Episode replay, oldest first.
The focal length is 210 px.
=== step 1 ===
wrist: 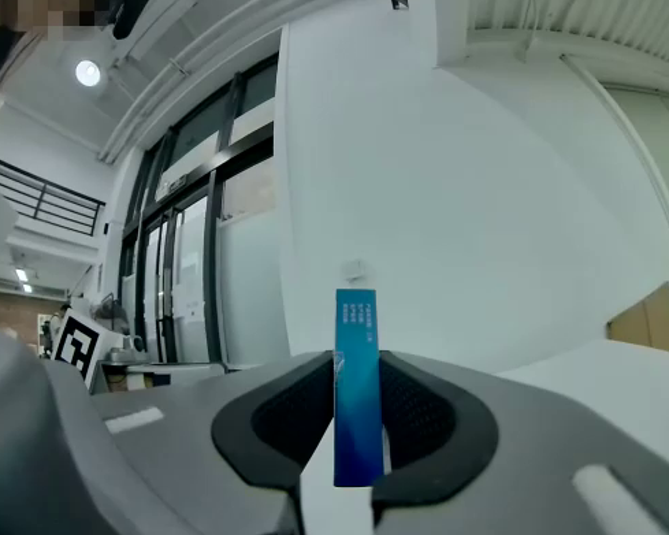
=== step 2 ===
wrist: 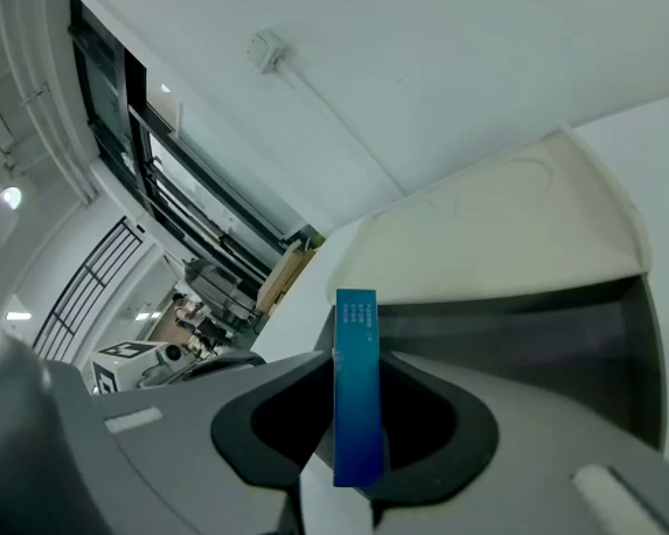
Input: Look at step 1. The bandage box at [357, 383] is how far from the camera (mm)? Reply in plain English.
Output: It's roughly 98 mm from the lens.
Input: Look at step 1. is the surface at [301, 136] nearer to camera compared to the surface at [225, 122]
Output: Yes.
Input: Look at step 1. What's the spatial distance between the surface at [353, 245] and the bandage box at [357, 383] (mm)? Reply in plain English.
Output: Close to 846 mm.
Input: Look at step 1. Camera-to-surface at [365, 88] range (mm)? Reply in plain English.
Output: I'd say 1064 mm.
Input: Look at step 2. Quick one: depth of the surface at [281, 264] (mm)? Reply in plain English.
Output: Approximately 785 mm.
